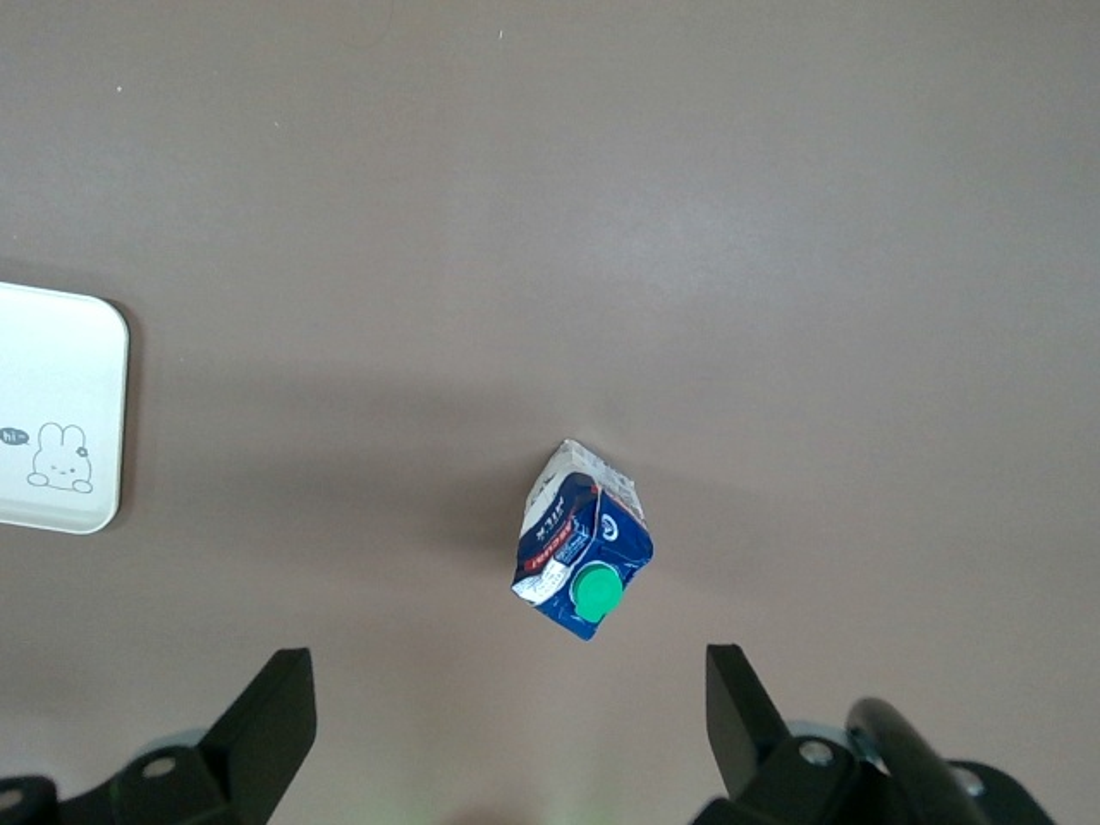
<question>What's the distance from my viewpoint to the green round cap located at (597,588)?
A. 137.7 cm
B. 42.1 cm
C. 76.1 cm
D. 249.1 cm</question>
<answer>B.</answer>
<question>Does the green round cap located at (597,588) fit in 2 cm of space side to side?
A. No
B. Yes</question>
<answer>A.</answer>
